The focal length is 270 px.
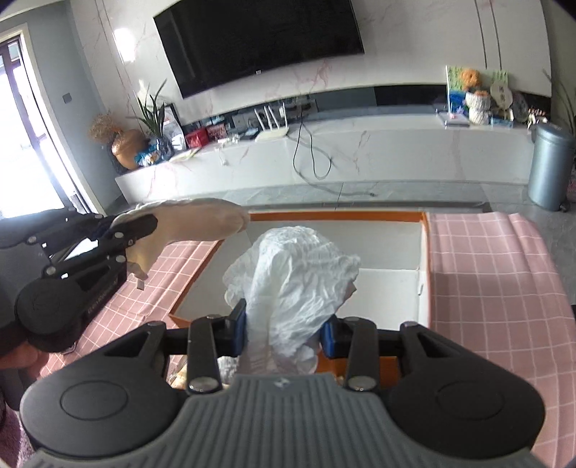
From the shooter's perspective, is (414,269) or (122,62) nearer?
(414,269)

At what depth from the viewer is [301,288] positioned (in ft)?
0.416

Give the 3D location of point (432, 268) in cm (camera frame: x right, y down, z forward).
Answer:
(24.5, 4.4, 40.2)

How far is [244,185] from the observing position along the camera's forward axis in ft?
5.717

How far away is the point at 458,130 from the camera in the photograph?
3.432ft

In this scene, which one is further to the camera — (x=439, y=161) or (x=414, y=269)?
(x=439, y=161)

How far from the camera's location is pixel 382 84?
4.107 feet

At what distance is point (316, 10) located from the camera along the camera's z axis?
3.216ft

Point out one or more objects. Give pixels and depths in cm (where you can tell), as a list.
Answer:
- black TV [259,39]: 117.5 cm
- crumpled white cloth [295,273]: 13.1 cm
- vase [128,145]: 189.0 cm
- pink checked tablecloth [482,273]: 35.7 cm
- long white TV bench [360,151]: 133.4 cm
- grey bin [549,166]

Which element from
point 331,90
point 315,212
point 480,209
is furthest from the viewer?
point 331,90

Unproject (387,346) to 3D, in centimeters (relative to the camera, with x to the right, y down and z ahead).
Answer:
(3.6, 3.6, 8.5)

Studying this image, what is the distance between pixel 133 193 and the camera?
218.7 cm

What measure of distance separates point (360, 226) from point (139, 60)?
2.164m

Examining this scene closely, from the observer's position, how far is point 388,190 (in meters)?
1.325

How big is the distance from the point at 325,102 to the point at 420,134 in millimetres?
606

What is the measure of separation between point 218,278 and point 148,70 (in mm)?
2027

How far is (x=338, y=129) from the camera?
4.393ft

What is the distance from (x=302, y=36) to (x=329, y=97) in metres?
0.420
